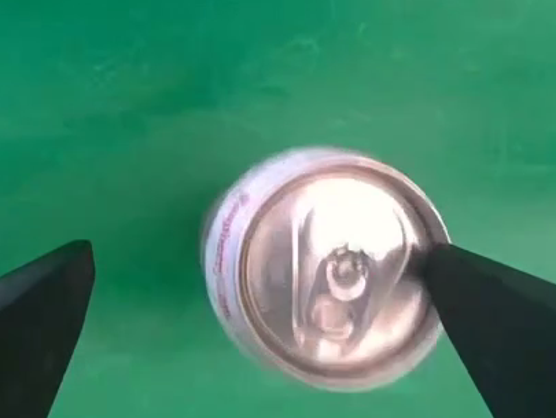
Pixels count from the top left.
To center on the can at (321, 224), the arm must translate right.
